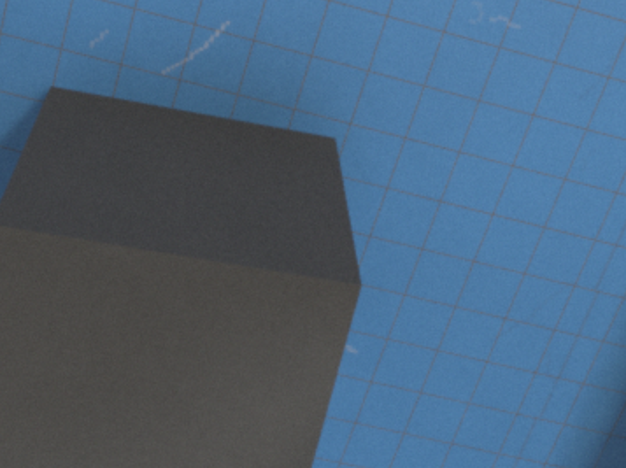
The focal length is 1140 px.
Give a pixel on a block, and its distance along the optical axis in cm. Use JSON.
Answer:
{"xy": [156, 325], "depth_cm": 13.7}

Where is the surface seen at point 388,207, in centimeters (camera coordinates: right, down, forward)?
(1.2, -0.4, 18.0)

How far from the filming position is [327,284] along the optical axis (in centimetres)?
13.5

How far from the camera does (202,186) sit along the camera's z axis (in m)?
0.149

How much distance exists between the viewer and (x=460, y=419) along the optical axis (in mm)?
201

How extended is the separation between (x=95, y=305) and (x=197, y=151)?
0.105 ft

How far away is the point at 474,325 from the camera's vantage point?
192 mm

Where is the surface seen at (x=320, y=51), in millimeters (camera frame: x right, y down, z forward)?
(1, -27, 167)

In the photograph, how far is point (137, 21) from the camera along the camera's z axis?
0.163 meters

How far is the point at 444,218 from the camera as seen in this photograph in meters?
0.182

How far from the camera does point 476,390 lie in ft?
0.649

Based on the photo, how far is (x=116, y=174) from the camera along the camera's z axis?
0.482 feet
